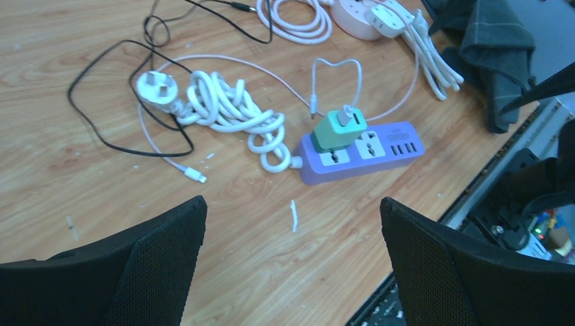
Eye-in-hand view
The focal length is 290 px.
**Which is closer to the tips of the gripper's fingers, the strip @ (369,159) or the thin white lead @ (337,64)?**
The strip

**Toward the three-pin plug @ (157,88) in the image: is the strip @ (369,159) moved up or down?**
Up

**Judging by the photo, is the three-pin plug @ (157,88) left of the gripper fingertips or right of them?**
Left

